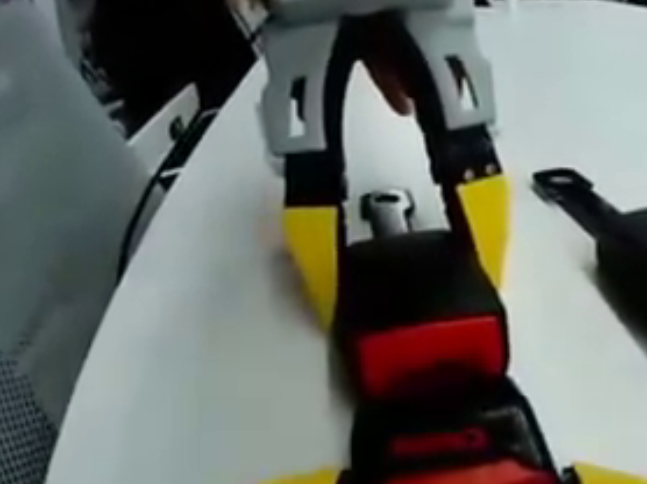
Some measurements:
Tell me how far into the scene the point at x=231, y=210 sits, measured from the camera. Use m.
~0.296 m

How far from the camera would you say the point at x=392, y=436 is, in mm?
~111 mm

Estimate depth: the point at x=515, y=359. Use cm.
~15.1 cm

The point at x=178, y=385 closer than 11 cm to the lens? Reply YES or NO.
NO

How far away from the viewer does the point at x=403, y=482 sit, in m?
~0.098 m

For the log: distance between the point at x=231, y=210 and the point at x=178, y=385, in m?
~0.140 m

